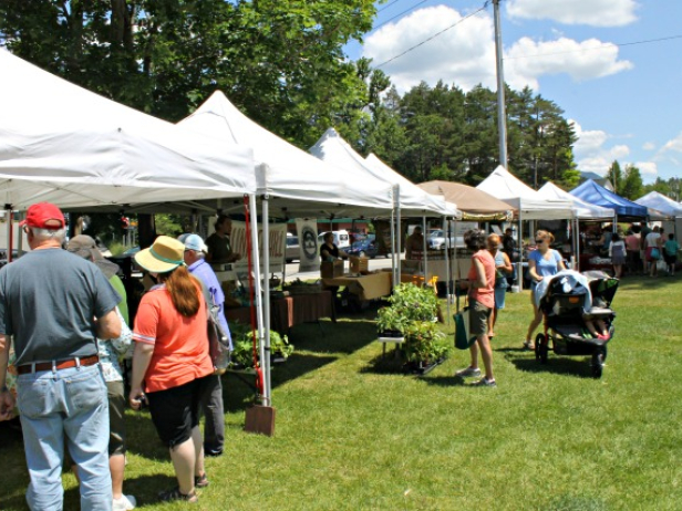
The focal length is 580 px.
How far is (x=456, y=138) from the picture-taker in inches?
2857

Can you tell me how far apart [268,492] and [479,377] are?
11.7 ft

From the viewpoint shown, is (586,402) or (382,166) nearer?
(586,402)

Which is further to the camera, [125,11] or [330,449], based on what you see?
[125,11]

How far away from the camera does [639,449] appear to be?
457 centimetres

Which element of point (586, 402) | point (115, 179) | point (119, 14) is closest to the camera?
point (115, 179)

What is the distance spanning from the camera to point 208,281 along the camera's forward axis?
4461 millimetres

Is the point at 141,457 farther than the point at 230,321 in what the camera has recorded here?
No

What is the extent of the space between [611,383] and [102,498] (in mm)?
5494

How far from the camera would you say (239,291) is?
7184 mm

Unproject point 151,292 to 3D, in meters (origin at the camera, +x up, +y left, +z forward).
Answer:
(-0.22, 1.13, 3.45)

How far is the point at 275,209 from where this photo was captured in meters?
10.7

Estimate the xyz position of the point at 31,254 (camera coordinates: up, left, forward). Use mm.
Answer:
(3, 1527, 2847)

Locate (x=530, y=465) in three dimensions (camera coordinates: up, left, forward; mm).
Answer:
(-1548, -1400, 4316)

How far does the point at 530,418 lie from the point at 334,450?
1.92 meters

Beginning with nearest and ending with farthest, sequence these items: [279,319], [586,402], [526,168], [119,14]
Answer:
[586,402] → [279,319] → [119,14] → [526,168]

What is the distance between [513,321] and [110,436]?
8.64 m

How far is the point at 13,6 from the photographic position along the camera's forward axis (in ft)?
30.0

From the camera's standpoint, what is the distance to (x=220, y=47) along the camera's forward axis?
10.7 metres

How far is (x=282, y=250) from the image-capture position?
31.8 feet

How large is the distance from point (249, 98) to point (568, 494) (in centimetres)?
942

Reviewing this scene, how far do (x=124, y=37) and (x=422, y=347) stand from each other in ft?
26.1

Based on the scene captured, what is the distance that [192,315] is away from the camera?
138 inches
